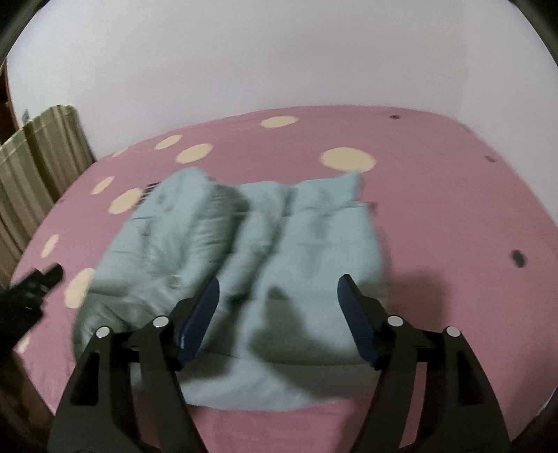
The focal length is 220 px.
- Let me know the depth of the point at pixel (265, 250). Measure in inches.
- 7.9in
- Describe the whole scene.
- A crumpled grey-blue piece of fabric, which looks like a garment, is spread out on a pinkish-mauve surface with pale and dark spots. Black gripper parts with visible bolts reach in from the bottom and left edges. A plain pale wall is behind the surface.
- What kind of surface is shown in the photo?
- It is a flat, table-like surface with a pinkish-mauve covering patterned with spots.
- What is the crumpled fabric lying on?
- A spotted pinkish-mauve surface
